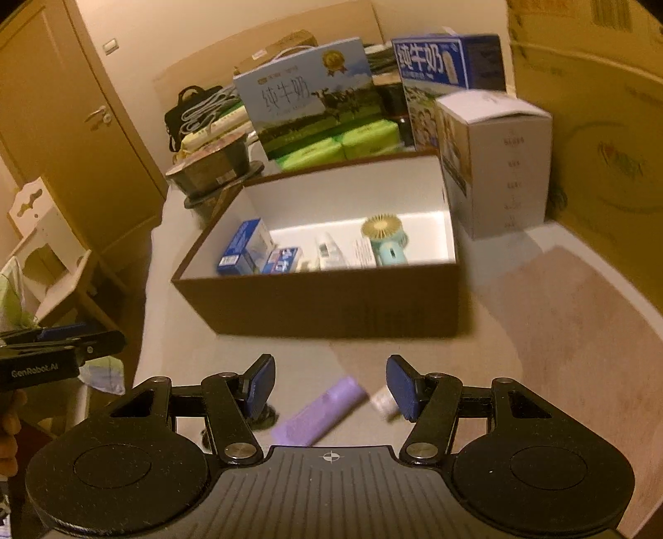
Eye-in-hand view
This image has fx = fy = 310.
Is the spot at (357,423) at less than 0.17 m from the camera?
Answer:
no
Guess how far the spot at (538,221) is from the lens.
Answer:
around 0.394 m
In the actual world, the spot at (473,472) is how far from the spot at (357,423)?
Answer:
around 0.271 m
